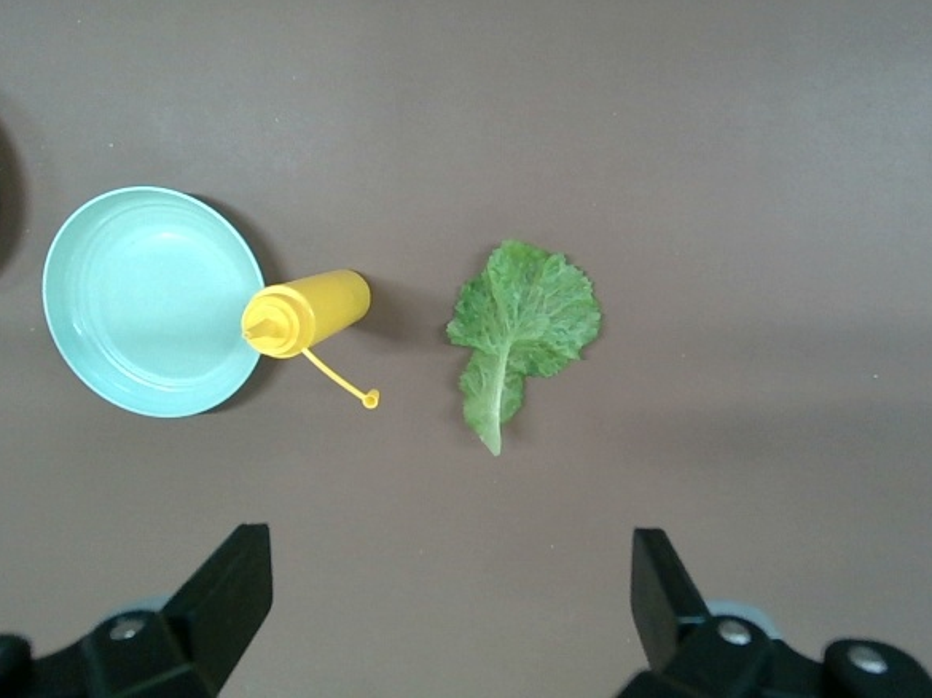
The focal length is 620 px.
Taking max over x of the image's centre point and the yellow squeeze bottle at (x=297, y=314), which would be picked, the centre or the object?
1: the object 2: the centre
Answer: 2
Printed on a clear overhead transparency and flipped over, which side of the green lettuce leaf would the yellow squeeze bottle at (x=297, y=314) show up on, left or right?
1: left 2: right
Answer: 2
